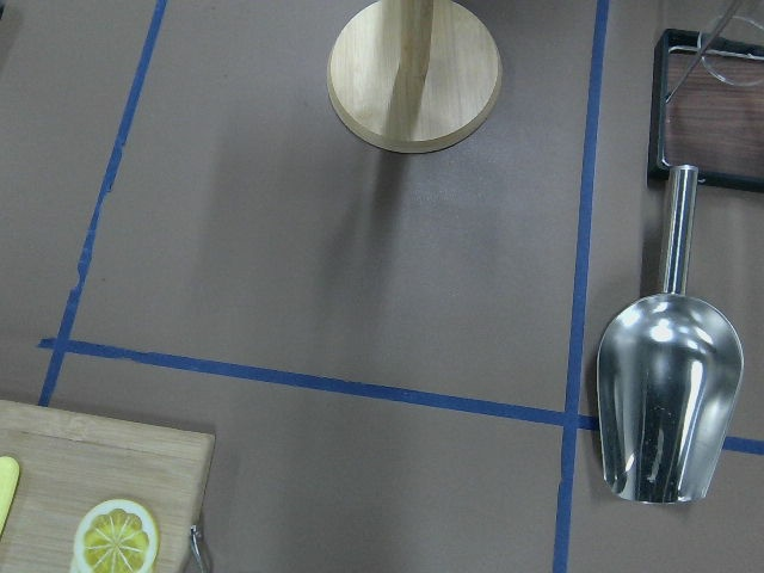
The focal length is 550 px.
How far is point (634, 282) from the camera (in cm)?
43.4
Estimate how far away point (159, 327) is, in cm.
44.0
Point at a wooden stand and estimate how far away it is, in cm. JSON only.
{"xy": [414, 72], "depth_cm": 46.3}
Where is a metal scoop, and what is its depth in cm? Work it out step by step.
Location: (663, 400)
Opposite edges: (669, 178), (669, 503)
Span in pixels = 503 - 178 = 325 px
Real span ≈ 23.1 cm
Depth = focal length × real span / span in pixels = 550 × 23.1 / 325 = 39.1 cm
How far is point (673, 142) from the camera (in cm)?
45.4
